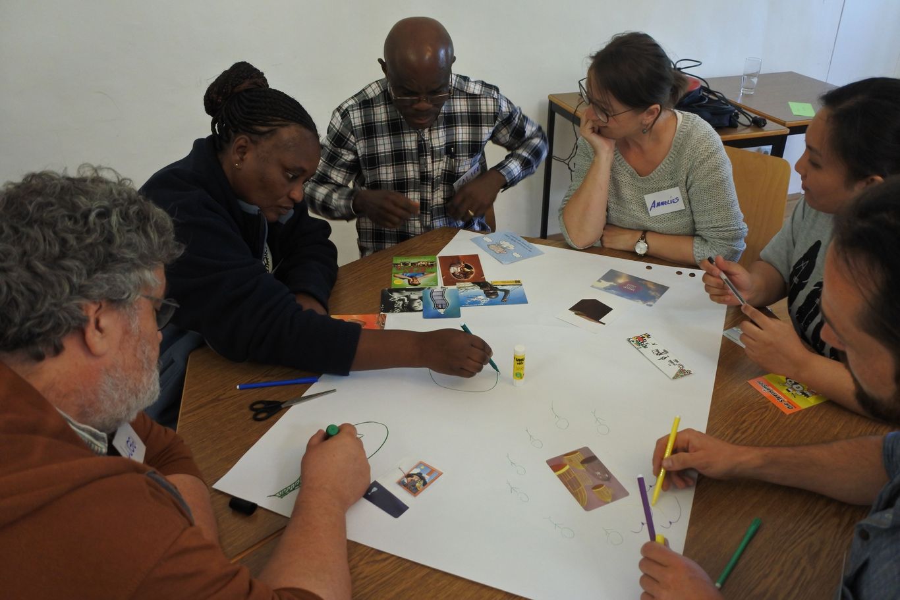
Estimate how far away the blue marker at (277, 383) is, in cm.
131.9
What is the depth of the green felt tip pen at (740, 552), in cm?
92.8
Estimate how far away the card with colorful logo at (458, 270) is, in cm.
176.8
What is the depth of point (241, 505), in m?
1.031
